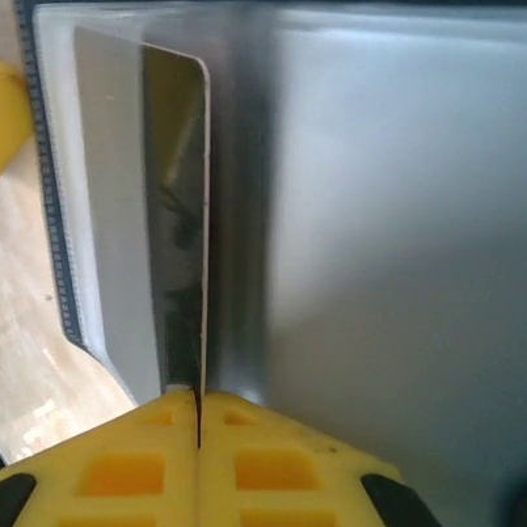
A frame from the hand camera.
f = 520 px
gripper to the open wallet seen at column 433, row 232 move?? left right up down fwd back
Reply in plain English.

Looks like 3.1 cm to the right, 4.1 cm up and 0.7 cm back.

